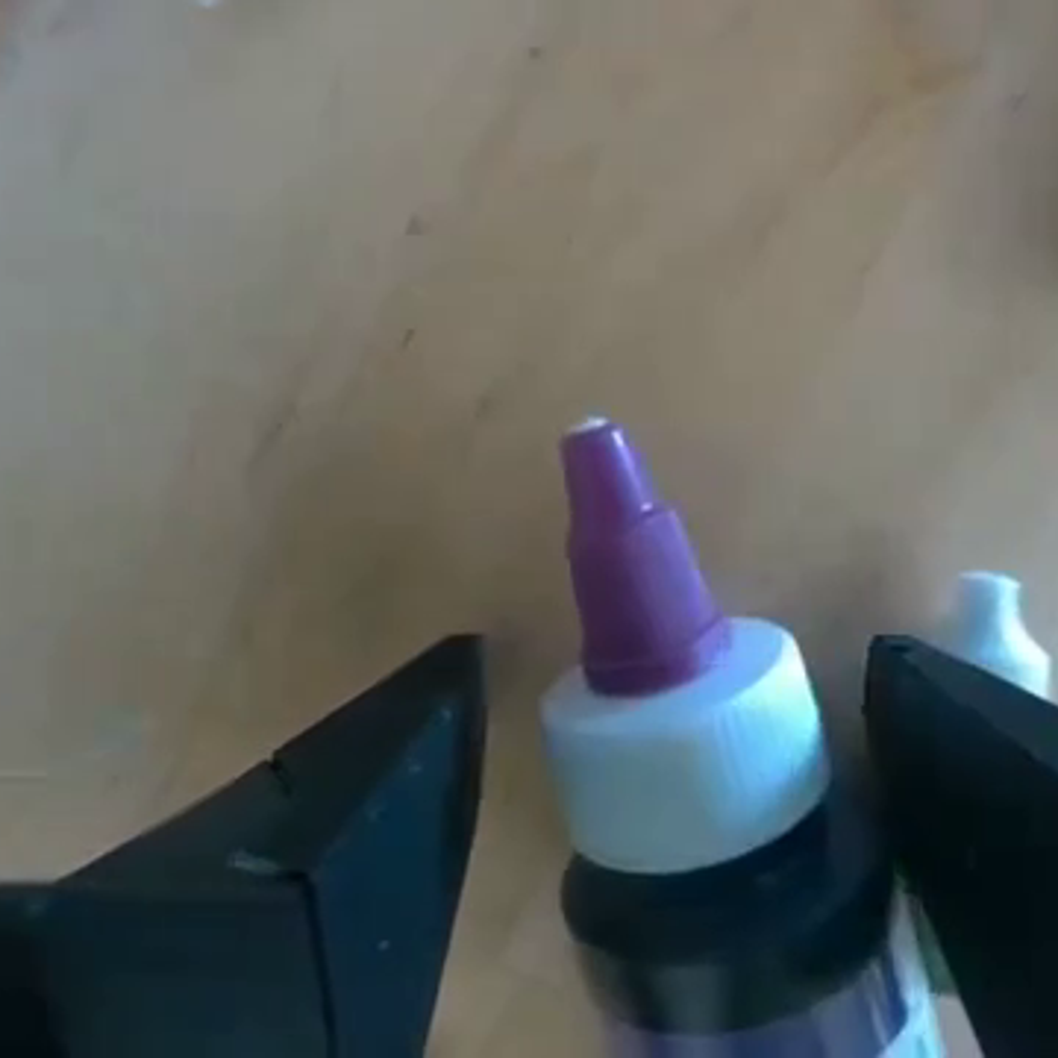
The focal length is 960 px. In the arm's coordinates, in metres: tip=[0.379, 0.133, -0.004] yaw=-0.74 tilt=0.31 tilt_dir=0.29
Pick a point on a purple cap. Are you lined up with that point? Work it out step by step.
Purple cap: pixel (653, 621)
Where the gripper would land: (701, 691)
Gap right in the picture: about -0.009 m
Gap up in the picture: about 0.012 m
Picture right, in the arm's axes = (cos(yaw), sin(yaw)) = (cos(-0.74), sin(-0.74)) = (0.738, -0.674)
Picture up, in the arm's axes = (-sin(yaw), cos(yaw)) = (0.674, 0.738)
Move = gap right * picture right + gap up * picture up = -0.009 * (0.738, -0.674) + 0.012 * (0.674, 0.738) = (0.001, 0.015) m
New position = tip + move = (0.379, 0.133) + (0.001, 0.015) = (0.380, 0.148) m
Length of the move = sqrt(0.001^2 + 0.015^2) = 0.015 m
Lined up (within 0.02 m)? 0.015 < 0.02, so yes
